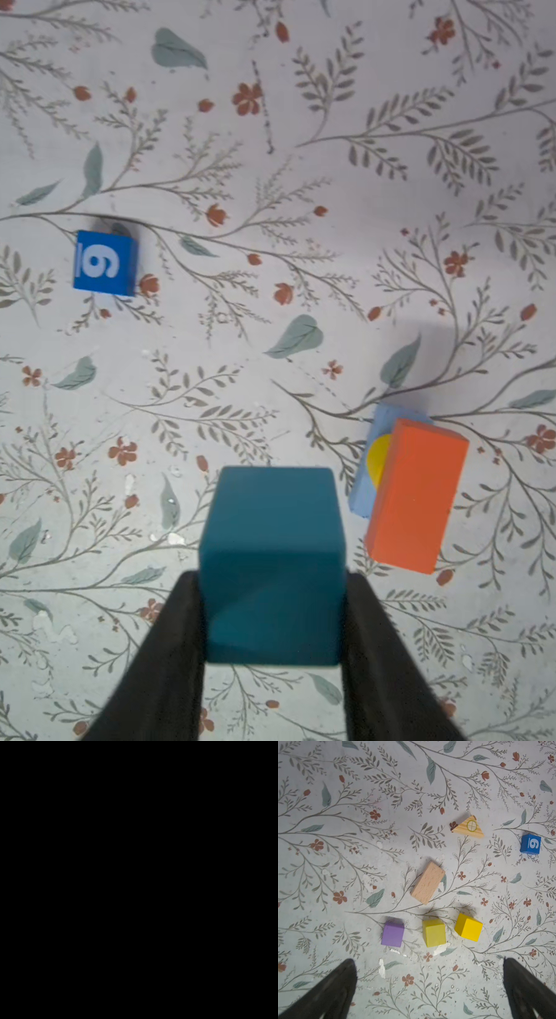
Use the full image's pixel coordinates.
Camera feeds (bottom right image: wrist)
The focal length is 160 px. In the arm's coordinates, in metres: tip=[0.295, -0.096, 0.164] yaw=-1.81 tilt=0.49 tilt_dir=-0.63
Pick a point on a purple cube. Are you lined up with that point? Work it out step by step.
Purple cube: at (392, 934)
Where the gripper would land: (409, 910)
Gap right in the image ≈ -0.027 m
Gap up in the image ≈ -0.030 m
Image right, in the arm's axes = (cos(yaw), sin(yaw)) = (cos(-1.81), sin(-1.81)) = (-0.237, -0.972)
Image up, in the arm's axes = (-sin(yaw), cos(yaw)) = (0.972, -0.237)
Move = gap right × image right + gap up × image up = -0.027 × (-0.237, -0.972) + (-0.030) × (0.972, -0.237) = (-0.023, 0.033) m
Target = tip + move = (0.295, -0.096) + (-0.023, 0.033) = (0.272, -0.063) m
Distance to move = √((-0.023)² + 0.033²) = 0.040 m
Lined up (within 0.02 m)? 0.040 ≥ 0.02, so no
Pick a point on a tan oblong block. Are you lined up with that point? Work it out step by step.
Tan oblong block: at (427, 882)
Where the gripper would land: (409, 910)
Gap right in the image ≈ 0.028 m
Gap up in the image ≈ 0.043 m
Image right, in the arm's axes = (cos(yaw), sin(yaw)) = (cos(-1.81), sin(-1.81)) = (-0.237, -0.972)
Image up, in the arm's axes = (-sin(yaw), cos(yaw)) = (0.972, -0.237)
Move = gap right × image right + gap up × image up = 0.028 × (-0.237, -0.972) + 0.043 × (0.972, -0.237) = (0.035, -0.037) m
Target = tip + move = (0.295, -0.096) + (0.035, -0.037) = (0.330, -0.133) m
Distance to move = √(0.035² + (-0.037)²) = 0.051 m
Lined up (within 0.02 m)? 0.051 ≥ 0.02, so no
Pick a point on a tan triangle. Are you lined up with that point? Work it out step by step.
Tan triangle: at (469, 827)
Where the gripper would land: (409, 910)
Gap right in the image ≈ 0.097 m
Gap up in the image ≈ 0.128 m
Image right, in the arm's axes = (cos(yaw), sin(yaw)) = (cos(-1.81), sin(-1.81)) = (-0.237, -0.972)
Image up, in the arm's axes = (-sin(yaw), cos(yaw)) = (0.972, -0.237)
Move = gap right × image right + gap up × image up = 0.097 × (-0.237, -0.972) + 0.128 × (0.972, -0.237) = (0.101, -0.125) m
Target = tip + move = (0.295, -0.096) + (0.101, -0.125) = (0.396, -0.221) m
Distance to move = √(0.101² + (-0.125)²) = 0.161 m
Lined up (within 0.02 m)? 0.161 ≥ 0.02, so no
